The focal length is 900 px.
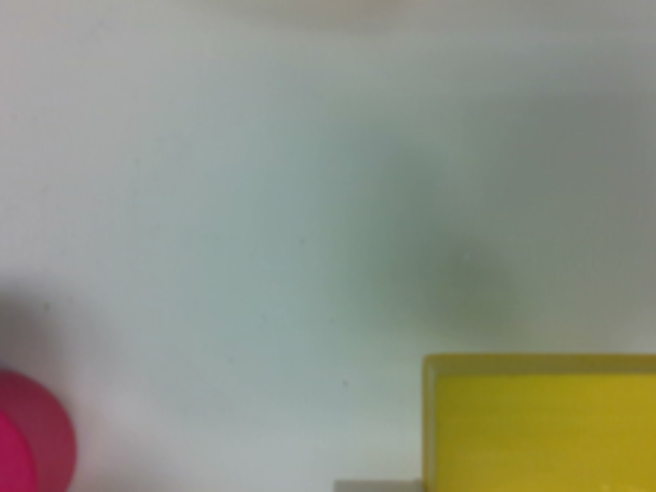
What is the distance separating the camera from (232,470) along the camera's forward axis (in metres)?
0.196

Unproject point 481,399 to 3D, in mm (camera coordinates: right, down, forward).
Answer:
(20, 20, 117)

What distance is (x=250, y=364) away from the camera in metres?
0.195

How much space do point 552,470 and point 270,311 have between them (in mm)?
90

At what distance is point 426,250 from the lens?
19.3 cm

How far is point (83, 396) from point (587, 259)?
0.113 meters

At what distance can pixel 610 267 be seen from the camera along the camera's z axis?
0.629 feet

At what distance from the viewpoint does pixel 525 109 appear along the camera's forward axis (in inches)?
7.58

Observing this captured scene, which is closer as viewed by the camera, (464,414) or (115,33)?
(464,414)

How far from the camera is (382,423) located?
0.194m

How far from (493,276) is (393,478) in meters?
0.049

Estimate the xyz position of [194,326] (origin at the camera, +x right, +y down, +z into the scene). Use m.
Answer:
(-0.029, 0.017, 0.196)

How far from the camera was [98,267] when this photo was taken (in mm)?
197

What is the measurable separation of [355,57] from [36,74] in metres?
0.068

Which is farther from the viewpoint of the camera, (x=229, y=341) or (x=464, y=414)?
(x=229, y=341)

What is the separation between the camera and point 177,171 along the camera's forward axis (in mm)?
196

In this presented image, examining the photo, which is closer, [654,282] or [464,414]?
[464,414]

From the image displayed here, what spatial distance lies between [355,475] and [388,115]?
0.078 m

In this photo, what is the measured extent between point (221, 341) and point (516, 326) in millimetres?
64

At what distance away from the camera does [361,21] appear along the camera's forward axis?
0.637 feet

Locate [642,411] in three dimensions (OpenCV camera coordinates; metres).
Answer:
(0.042, 0.022, 0.117)
